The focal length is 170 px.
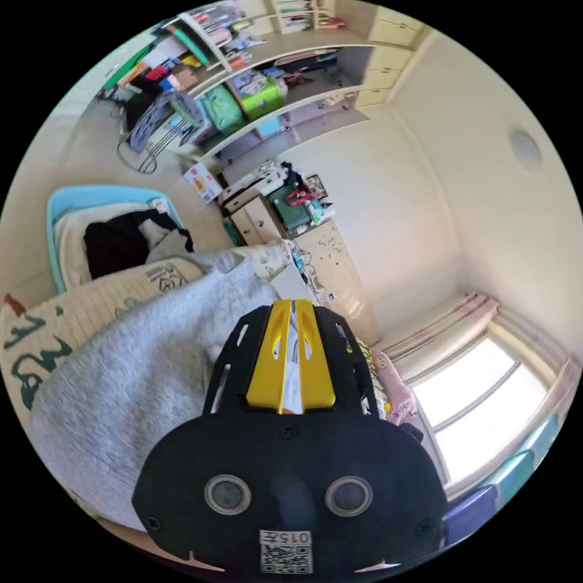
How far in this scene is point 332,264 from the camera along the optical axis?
86.59 inches

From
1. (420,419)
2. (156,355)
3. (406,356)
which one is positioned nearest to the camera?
(156,355)

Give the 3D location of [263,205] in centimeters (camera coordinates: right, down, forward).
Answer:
(-31.4, -92.1, 154.3)

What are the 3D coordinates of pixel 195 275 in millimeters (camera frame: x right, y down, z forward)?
(-204, -45, 312)

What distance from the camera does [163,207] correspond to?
51.3cm

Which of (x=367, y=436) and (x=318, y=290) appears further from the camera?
(x=318, y=290)

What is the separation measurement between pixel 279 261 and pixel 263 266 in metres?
0.34

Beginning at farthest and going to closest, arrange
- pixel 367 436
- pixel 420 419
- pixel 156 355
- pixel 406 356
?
pixel 406 356 > pixel 420 419 > pixel 156 355 > pixel 367 436

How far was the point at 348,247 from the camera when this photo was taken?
7.093ft

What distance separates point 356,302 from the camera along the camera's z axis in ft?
7.89

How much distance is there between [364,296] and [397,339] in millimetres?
832

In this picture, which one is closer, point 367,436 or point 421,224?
point 367,436

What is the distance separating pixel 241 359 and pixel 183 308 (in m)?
0.23

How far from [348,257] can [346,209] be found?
2.125ft

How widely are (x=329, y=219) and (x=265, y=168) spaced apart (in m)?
1.01

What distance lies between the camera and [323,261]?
2.17 metres

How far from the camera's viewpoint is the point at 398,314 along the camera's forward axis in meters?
2.42

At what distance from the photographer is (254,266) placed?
67.3cm

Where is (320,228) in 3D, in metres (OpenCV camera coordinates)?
(0.331, -0.891, 2.060)

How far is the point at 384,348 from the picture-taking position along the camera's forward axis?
2221 mm

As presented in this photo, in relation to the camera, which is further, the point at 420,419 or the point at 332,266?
the point at 332,266

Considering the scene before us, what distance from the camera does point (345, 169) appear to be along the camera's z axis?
5.985ft

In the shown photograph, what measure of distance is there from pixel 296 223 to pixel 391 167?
5.411 ft
